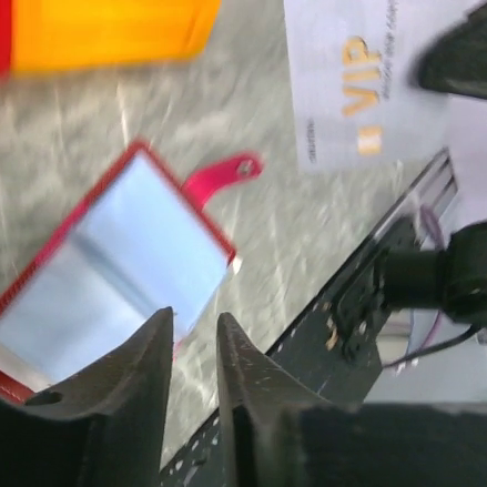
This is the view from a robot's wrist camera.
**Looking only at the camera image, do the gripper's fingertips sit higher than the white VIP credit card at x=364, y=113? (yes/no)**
No.

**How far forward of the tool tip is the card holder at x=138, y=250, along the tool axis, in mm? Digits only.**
85

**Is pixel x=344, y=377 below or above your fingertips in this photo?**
Below.

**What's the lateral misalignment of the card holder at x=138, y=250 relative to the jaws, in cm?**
3.7 left

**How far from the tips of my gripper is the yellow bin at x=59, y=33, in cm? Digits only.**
13.8

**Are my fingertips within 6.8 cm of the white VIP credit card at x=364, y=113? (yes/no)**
No.

